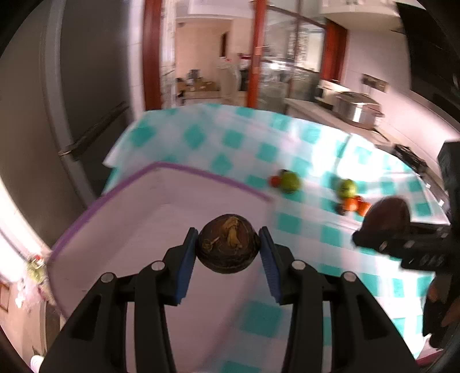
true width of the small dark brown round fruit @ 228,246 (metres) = 0.039
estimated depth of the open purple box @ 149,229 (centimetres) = 34.2
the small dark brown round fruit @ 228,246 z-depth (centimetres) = 10.3
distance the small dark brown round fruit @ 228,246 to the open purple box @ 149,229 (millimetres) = 297
